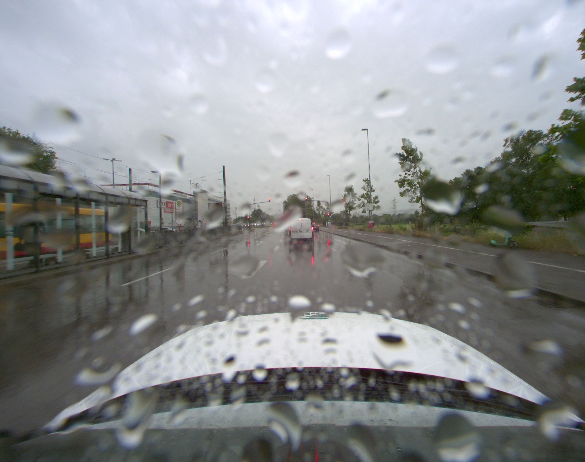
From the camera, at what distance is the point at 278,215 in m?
15.7

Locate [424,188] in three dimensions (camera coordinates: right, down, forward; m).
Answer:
(10.23, -3.28, 17.82)

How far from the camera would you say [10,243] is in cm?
711

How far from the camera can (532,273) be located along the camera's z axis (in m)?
5.61

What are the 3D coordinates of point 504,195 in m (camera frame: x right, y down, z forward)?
(33.20, -5.44, 35.33)

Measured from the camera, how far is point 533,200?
34.4m

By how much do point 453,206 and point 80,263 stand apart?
57507 millimetres

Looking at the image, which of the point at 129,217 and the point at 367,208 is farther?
the point at 367,208

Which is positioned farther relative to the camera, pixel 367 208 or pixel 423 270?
pixel 367 208

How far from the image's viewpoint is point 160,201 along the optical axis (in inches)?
590

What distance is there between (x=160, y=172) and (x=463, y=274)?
16.0 metres

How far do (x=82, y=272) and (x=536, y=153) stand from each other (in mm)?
15438

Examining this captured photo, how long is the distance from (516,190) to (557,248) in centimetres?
3685

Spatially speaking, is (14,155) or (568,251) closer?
(568,251)

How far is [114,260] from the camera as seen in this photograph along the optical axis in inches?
399

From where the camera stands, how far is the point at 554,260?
660 cm

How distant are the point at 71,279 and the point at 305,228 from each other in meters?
11.2

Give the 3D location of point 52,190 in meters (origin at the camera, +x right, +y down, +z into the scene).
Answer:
(-7.80, -1.33, 8.30)

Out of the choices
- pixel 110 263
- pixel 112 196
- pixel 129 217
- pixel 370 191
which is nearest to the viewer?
pixel 110 263

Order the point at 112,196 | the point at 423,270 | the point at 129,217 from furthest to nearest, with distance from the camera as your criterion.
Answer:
the point at 129,217
the point at 112,196
the point at 423,270

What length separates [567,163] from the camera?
716 centimetres

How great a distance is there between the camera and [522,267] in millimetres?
6167

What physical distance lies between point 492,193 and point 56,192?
48797 millimetres
